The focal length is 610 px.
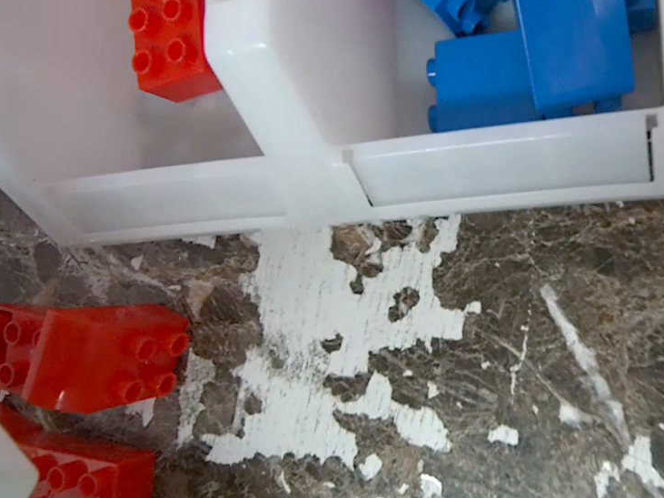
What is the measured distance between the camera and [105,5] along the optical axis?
288 mm

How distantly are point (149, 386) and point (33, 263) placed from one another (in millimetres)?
96

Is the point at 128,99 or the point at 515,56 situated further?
the point at 128,99

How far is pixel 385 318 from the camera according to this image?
23.8cm

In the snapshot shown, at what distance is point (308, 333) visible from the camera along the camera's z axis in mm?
255

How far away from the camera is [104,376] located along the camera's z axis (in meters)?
0.260

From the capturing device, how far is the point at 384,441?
0.775 ft

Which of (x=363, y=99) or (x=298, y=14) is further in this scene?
(x=363, y=99)

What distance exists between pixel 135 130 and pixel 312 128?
133mm

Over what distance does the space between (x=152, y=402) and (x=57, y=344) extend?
53mm

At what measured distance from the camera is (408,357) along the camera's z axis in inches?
9.15

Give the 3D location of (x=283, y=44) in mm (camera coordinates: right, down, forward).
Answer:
(-11, -52, 176)

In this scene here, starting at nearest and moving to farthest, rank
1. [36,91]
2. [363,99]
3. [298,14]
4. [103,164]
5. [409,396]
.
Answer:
[298,14] → [363,99] → [409,396] → [36,91] → [103,164]

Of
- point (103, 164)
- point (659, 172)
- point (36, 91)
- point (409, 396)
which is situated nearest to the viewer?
point (659, 172)

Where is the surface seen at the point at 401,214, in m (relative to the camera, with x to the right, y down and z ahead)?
(0.024, -0.011, 0.200)

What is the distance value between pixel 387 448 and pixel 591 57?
0.494ft

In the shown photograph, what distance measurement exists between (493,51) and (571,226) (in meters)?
0.063

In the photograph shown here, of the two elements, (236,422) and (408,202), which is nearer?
(408,202)

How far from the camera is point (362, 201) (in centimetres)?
20.2

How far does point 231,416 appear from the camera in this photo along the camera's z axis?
272 millimetres

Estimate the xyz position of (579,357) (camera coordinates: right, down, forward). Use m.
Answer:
(0.086, 0.036, 0.199)

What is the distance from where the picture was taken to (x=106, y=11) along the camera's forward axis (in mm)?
287

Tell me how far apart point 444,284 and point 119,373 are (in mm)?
126
